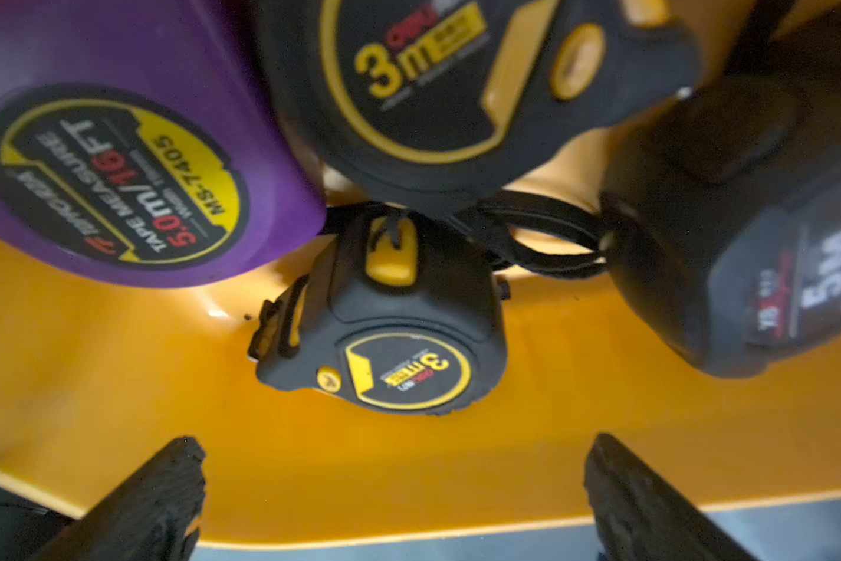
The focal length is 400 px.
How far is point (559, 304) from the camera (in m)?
0.14
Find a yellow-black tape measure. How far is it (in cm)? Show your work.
Pixel: (469, 29)
Edges: (261, 48), (695, 48)
Apparent size = 695 - 261 = 434 px
Physical size ≈ 7.0 cm
Depth = focal length × physical size / apparent size = 400 × 7.0 / 434 = 6.5 cm
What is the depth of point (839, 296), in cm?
8.4
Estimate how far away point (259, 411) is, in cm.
14.1
